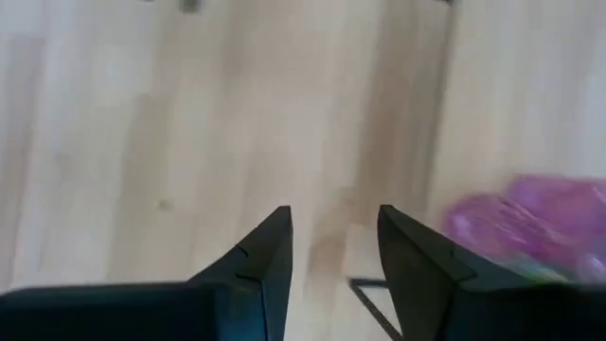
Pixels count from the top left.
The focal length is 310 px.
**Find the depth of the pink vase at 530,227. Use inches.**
10

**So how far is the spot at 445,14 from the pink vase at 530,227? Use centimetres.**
30

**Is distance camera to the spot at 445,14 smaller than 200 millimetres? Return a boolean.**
false

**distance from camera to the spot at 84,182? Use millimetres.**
344

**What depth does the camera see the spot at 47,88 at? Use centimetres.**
33

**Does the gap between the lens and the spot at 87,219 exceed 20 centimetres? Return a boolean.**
true

